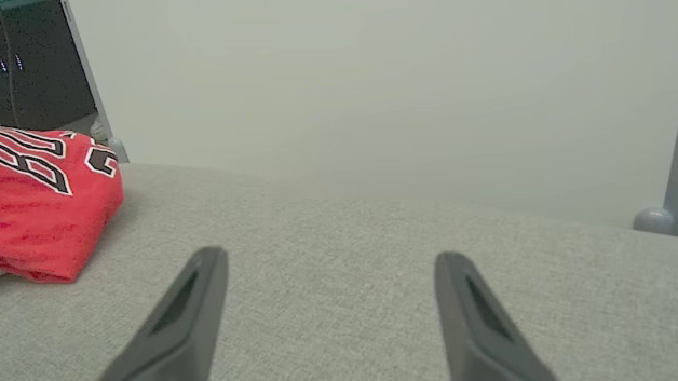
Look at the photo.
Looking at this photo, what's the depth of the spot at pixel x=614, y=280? The camera is 28.4 centimeters from the spot at pixel x=614, y=280.
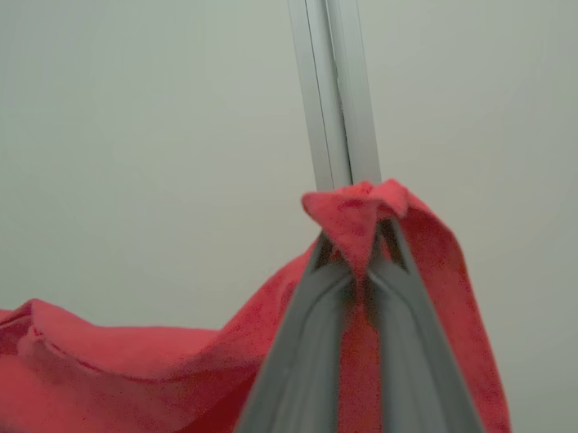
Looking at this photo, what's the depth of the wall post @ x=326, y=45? The camera is 39.9 centimeters from the wall post @ x=326, y=45.
